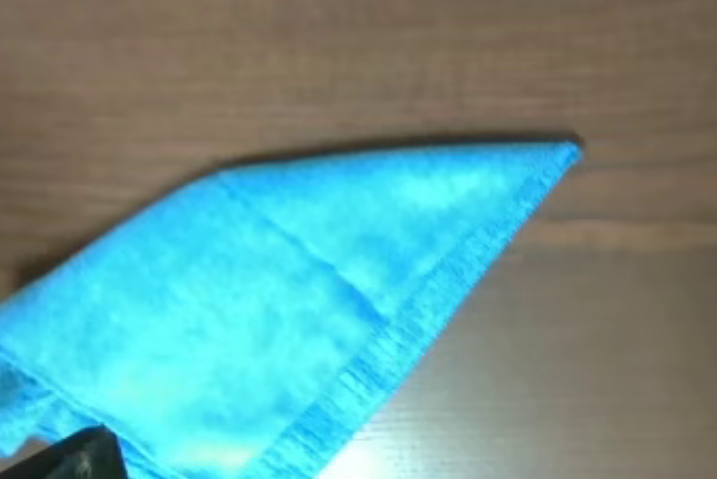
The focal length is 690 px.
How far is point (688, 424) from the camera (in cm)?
38.0
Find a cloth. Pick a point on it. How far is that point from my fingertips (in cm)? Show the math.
Where the fingertips would meet: pixel (447, 478), depth ≈ 9.5 cm
Cloth: pixel (226, 333), depth ≈ 37.9 cm
Ahead = object depth − fingertip depth = 37.9 − 9.5 = 28.4 cm
Right of the fingertips ≈ -12.2 cm
Down from the fingertips ≈ 2.5 cm
Total distance = √(ahead² + right² + down²) = √(28.4² + (-12.2)² + 2.5²) = 31.0 cm
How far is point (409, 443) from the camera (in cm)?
39.1
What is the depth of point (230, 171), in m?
0.380
